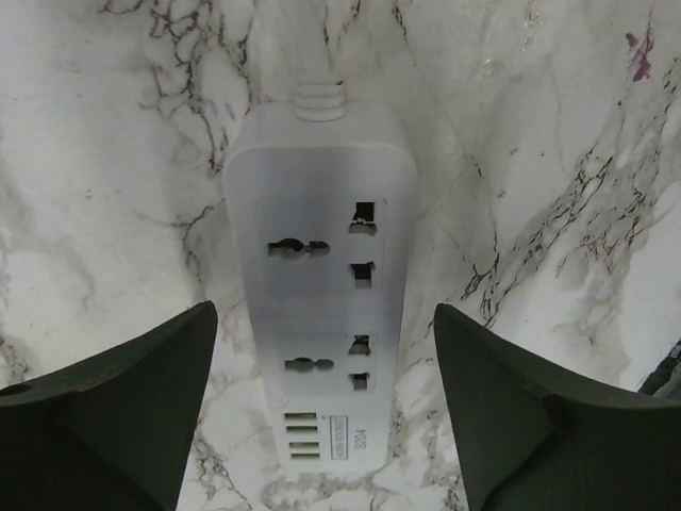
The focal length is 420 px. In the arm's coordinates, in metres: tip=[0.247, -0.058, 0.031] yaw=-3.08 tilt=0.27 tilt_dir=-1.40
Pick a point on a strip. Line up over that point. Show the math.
Strip: at (314, 202)
Where the gripper would land: (325, 313)
Gap right in the picture ≈ 0.000 m
Gap up in the picture ≈ 0.051 m
Picture right, in the arm's axes = (cos(yaw), sin(yaw)) = (cos(-3.08), sin(-3.08)) = (-0.998, -0.062)
Picture up, in the arm's axes = (-sin(yaw), cos(yaw)) = (0.062, -0.998)
Move = gap right · picture right + gap up · picture up = 0.000 · (-0.998, -0.062) + 0.051 · (0.062, -0.998) = (0.003, -0.051) m
Target = tip + move = (0.247, -0.058) + (0.003, -0.051) = (0.250, -0.109) m
Distance to move = √(0.003² + (-0.051)²) = 0.051 m
Already lined up (within 0.02 m)? 0.051 ≥ 0.02, so no
